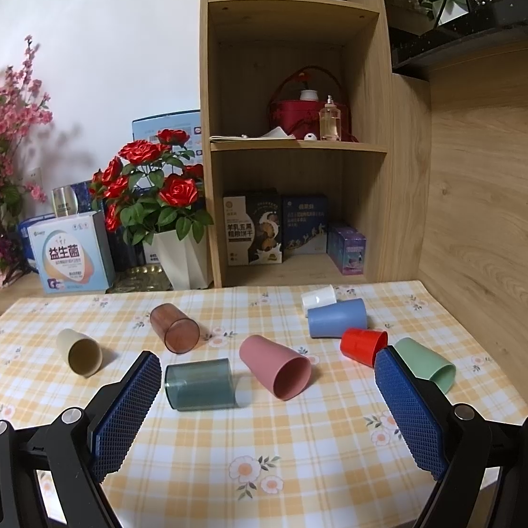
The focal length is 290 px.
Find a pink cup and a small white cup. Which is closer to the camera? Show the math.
Pink cup: at (276, 365), depth ~ 38.2 cm
Small white cup: at (319, 297), depth ~ 58.5 cm
Compare the depths: 38.2 < 58.5
Closer to the camera: pink cup
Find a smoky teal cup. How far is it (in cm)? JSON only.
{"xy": [199, 384], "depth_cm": 36.5}
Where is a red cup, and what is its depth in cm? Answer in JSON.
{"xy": [363, 342], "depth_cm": 44.7}
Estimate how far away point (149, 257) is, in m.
0.970
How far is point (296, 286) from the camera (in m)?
0.740
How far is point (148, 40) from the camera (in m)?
0.730
